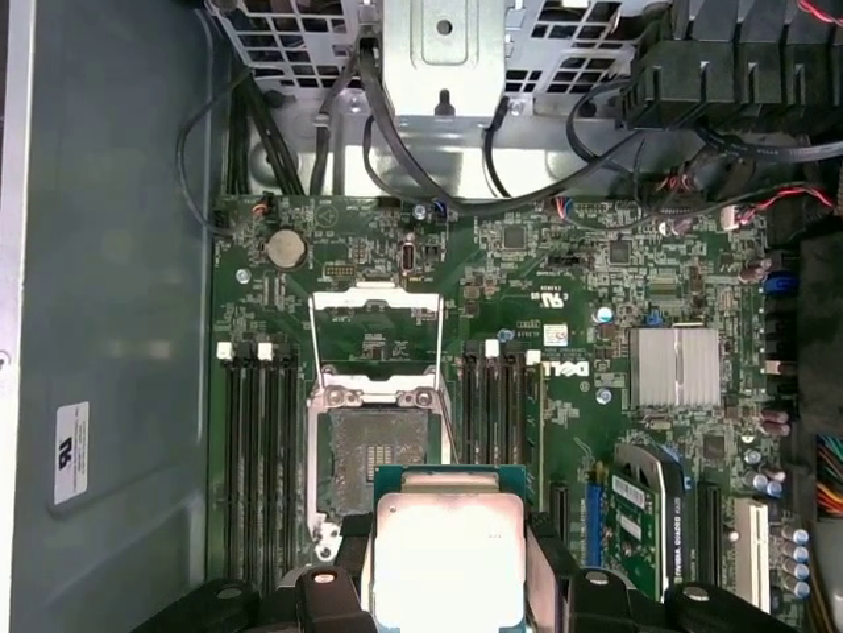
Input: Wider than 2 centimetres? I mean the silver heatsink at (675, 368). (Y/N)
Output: Y
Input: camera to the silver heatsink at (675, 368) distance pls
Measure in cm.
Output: 27.4
